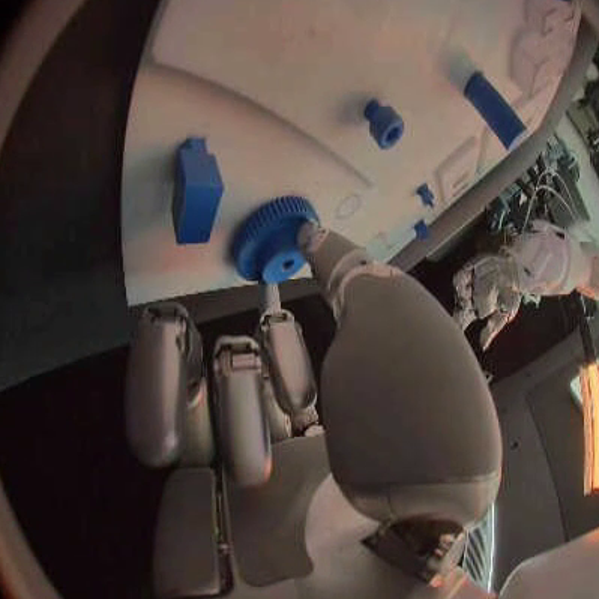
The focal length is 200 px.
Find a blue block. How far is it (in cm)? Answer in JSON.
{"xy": [197, 188], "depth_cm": 4.7}
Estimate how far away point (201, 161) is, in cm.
5.0
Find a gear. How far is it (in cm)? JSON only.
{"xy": [276, 236], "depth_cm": 10.9}
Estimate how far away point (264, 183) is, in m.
0.089
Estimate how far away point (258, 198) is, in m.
0.095
